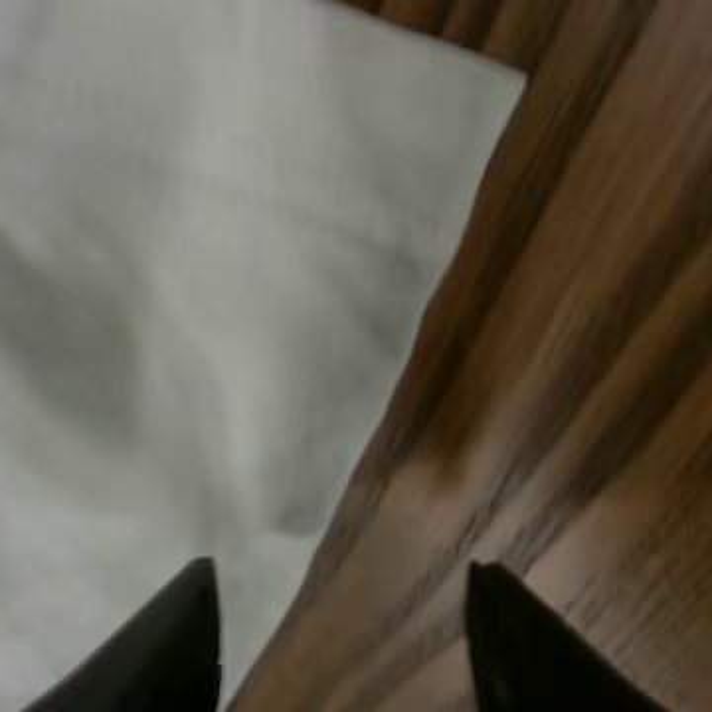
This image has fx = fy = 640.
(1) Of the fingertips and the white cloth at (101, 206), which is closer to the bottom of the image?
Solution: The fingertips
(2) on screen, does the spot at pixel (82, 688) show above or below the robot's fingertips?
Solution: Below
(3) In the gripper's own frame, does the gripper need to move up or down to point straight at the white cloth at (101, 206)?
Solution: Up
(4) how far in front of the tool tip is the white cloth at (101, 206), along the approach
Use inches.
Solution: 0.9 inches
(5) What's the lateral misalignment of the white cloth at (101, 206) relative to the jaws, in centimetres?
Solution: Left 3.8 centimetres
